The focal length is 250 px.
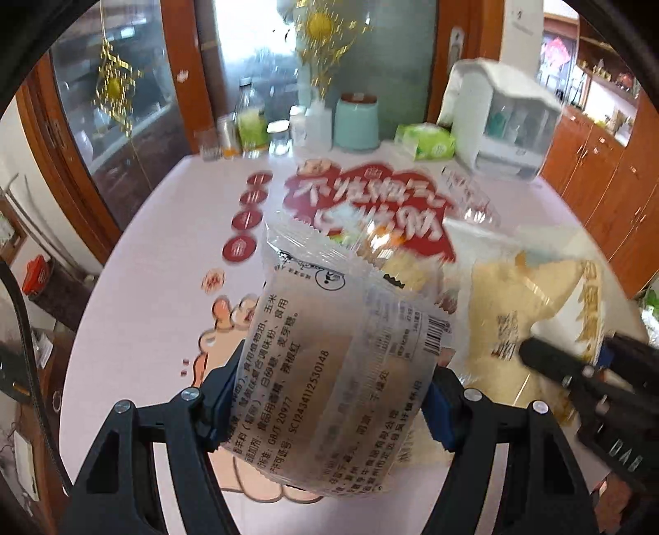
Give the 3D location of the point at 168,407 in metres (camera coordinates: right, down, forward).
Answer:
(-0.052, 0.042, 0.063)

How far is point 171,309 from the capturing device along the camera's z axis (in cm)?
29.3

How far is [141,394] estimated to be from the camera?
0.725 feet

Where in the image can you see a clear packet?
[330, 350]

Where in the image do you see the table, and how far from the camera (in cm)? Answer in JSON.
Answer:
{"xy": [136, 255], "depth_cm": 35.7}

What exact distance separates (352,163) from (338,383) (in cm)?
51.0

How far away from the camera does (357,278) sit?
89mm

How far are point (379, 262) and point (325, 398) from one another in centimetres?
23.0

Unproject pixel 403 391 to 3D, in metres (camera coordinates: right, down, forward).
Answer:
(0.026, 0.039, 0.079)

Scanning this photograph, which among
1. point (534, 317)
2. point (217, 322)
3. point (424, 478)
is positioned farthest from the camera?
point (217, 322)

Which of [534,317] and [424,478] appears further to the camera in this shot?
[424,478]

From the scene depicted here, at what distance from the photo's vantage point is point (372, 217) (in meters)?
0.390

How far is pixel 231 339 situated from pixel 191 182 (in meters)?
0.417

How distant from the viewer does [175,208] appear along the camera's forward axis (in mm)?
432

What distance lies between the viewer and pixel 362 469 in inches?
2.93

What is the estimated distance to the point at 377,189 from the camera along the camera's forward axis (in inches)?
17.36

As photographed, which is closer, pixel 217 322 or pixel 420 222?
pixel 217 322

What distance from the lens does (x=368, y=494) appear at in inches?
2.88

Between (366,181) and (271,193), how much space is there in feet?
0.595
